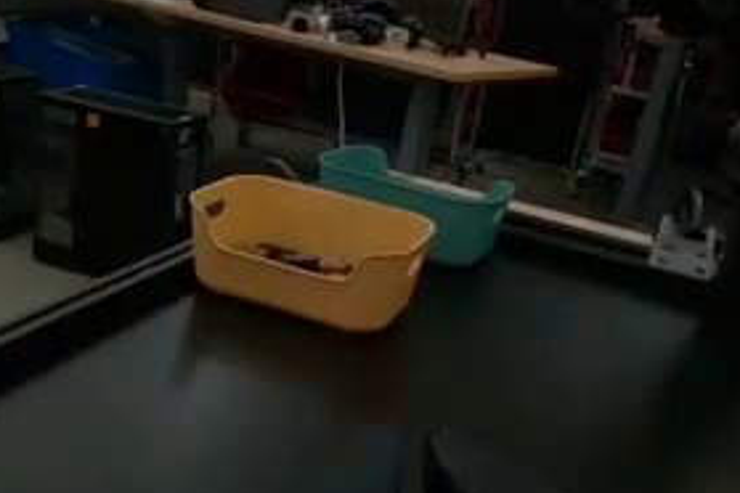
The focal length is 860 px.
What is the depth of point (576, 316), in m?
0.622
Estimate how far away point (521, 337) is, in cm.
57.4
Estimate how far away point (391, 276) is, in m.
0.529
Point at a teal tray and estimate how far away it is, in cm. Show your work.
Position in the image: (468, 216)
Opposite edges: (321, 183), (498, 228)
Span in the image = √((498 − 321)² + (228 − 183)²) = 183 px
Real span ≈ 14.6 cm
Distance = focal length × real span / span in the image = 860 × 14.6 / 183 = 68.6 cm
